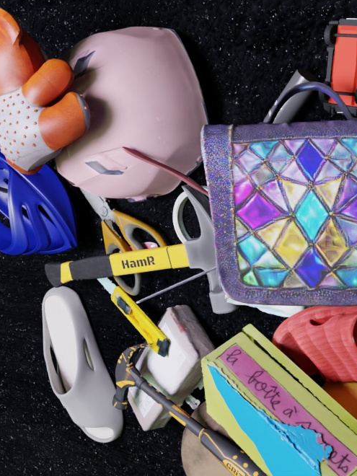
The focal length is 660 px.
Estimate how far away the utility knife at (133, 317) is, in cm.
96.6
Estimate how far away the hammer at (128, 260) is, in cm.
92.2
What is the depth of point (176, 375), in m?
0.909
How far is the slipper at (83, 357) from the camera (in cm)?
106.1
